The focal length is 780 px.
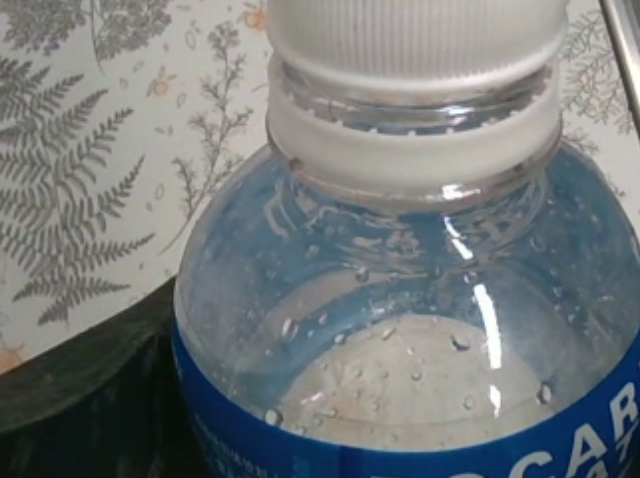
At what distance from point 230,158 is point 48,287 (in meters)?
0.112

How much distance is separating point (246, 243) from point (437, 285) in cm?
2.4

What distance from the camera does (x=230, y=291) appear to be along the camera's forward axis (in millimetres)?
93

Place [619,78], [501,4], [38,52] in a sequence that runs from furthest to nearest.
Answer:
1. [38,52]
2. [619,78]
3. [501,4]

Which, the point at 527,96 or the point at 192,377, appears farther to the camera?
the point at 192,377

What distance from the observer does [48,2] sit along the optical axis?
45.6 centimetres

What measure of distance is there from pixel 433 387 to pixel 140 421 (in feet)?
0.112

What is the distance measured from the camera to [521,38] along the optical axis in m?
0.066

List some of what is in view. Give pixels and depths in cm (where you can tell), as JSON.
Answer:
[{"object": "clear blue-labelled bottle", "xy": [411, 347]}, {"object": "held bottle", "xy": [421, 385], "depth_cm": 8.1}]

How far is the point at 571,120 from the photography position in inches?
15.11

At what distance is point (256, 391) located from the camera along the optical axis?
0.286ft

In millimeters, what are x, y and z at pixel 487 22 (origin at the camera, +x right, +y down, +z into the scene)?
(14, -18, 64)

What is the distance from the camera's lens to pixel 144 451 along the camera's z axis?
0.309ft

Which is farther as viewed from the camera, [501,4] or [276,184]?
[276,184]

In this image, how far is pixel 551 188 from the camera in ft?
0.288

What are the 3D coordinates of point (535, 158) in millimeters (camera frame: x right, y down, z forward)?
(22, -8, 79)

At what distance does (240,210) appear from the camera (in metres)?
0.097
